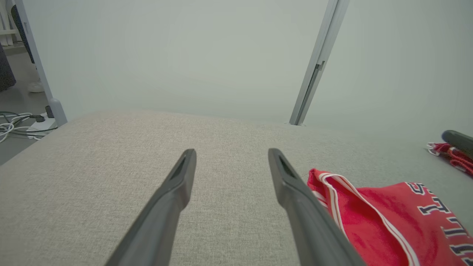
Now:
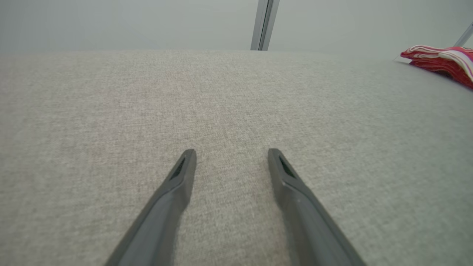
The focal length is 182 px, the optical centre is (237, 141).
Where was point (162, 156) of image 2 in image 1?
[248, 179]
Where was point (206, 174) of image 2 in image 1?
[264, 188]
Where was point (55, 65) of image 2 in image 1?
[193, 128]
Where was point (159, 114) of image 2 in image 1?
[244, 162]
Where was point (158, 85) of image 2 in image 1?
[242, 148]
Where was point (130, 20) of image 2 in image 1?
[212, 93]
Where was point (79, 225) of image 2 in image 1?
[225, 194]
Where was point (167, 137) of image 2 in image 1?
[249, 172]
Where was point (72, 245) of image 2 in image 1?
[224, 199]
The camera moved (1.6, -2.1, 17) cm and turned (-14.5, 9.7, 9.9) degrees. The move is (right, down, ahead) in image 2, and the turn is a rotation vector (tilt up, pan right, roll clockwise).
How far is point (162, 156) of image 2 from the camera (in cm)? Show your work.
Match in image 1: (248, 179)
Lens distortion: small
Without the rotation = (248, 179) rotated by (14.5, -9.7, -9.9) degrees = (219, 133)
Shift in x = 219 - 162 = 57 px
Pixels from centre = 219 - 237 = -18 px
Depth = (focal length * move right - pixels from centre * move ahead) / shift = (182 * 1.6 - (-18) * 17) / 57 = (291.2 - (-306)) / 57 = 597.2 / 57 = 10.5 cm
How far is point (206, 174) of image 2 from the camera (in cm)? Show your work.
Match in image 1: (264, 188)
Lens distortion: small
Without the rotation = (264, 188) rotated by (14.5, -9.7, -9.9) degrees = (236, 138)
Shift in y = 138 - 174 = -36 px
Pixels from centre = 138 - 141 = -3 px
Depth = (focal length * move down - pixels from centre * move ahead) / shift = (182 * (-2.1) - (-3) * 17) / (-36) = (-382.2 - (-51)) / (-36) = -331.2 / (-36) = 9.2 cm
